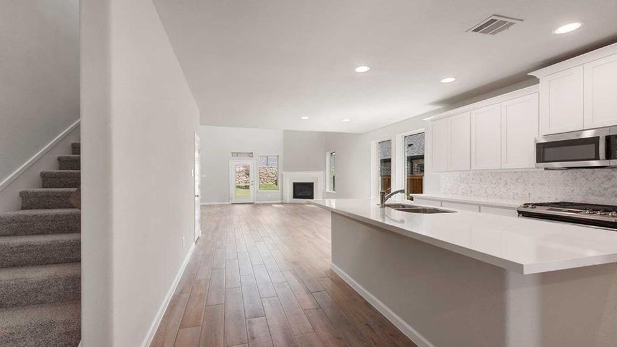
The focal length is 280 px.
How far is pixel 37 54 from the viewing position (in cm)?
252

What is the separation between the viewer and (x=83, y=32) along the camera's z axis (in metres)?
1.34

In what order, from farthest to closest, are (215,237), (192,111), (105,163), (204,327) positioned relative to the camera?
(215,237), (192,111), (204,327), (105,163)

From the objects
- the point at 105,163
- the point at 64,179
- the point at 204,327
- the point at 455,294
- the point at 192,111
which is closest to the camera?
the point at 105,163

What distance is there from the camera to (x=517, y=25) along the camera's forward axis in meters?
2.45

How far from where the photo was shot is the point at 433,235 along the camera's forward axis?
4.81ft

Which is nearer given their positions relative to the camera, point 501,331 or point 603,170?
point 501,331

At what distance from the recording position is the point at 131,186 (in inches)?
63.7

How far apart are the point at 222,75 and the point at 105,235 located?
2.66 m

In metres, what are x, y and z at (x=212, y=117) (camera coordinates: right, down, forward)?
(-2.07, -1.21, 5.93)

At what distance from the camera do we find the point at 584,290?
1379mm

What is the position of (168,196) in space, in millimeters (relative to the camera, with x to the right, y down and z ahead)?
(-1381, 223, 2696)

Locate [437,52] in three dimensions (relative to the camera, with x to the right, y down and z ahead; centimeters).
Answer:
(135, -128, 297)

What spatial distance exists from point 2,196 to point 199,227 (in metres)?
3.39

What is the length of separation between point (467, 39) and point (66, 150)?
4327 mm

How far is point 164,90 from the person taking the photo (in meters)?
2.47

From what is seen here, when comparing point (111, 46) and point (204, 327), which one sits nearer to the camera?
point (111, 46)

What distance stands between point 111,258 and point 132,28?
52.6 inches

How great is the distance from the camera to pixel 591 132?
2.81 meters

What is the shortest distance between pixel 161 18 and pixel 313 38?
1305 mm

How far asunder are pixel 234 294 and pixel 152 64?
2.23 meters

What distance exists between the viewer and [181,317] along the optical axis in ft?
7.64

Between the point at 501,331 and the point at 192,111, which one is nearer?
the point at 501,331
